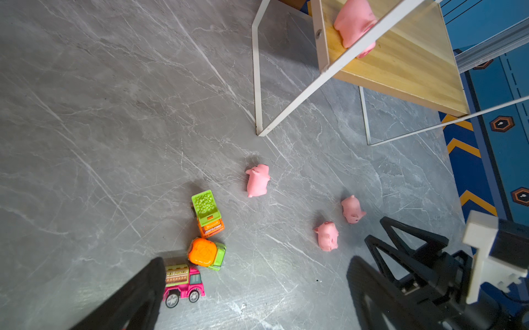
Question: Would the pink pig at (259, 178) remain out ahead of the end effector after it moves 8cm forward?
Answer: Yep

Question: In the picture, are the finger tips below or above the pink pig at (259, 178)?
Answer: Below

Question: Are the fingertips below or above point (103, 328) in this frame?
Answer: Above

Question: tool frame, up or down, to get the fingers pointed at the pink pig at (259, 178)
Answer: Down

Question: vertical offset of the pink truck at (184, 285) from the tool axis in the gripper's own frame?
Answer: 11.7cm down

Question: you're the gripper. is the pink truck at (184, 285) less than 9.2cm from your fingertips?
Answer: Nope

